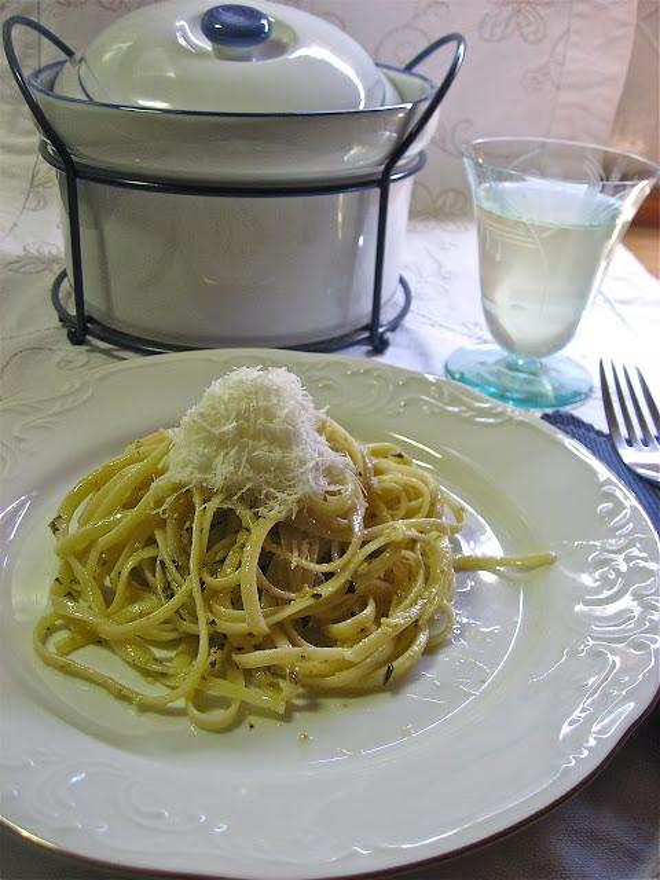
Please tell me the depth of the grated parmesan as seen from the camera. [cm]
43.0 cm

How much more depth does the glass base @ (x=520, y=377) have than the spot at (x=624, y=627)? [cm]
16.8 cm

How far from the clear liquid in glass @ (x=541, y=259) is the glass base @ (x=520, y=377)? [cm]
6.2 cm

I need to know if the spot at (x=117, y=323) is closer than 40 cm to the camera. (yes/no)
No

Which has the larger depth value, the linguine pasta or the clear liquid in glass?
The clear liquid in glass

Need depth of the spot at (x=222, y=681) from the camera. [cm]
40.2 cm

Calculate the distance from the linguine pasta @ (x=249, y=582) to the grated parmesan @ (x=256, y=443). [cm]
4.6 cm

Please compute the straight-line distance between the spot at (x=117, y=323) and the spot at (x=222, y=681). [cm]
20.3 cm

